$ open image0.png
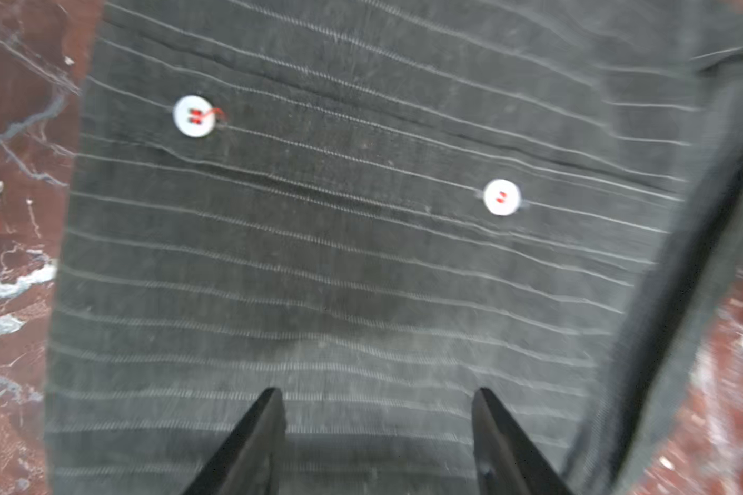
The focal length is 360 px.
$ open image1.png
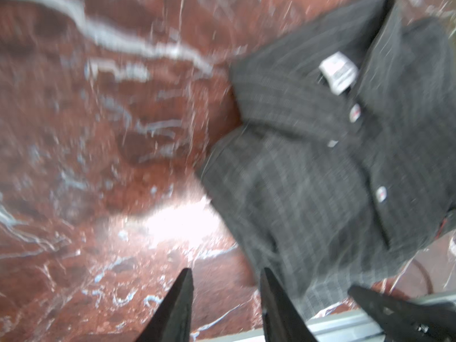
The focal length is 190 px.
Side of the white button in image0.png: left.
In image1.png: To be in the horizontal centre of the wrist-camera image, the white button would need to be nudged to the left.
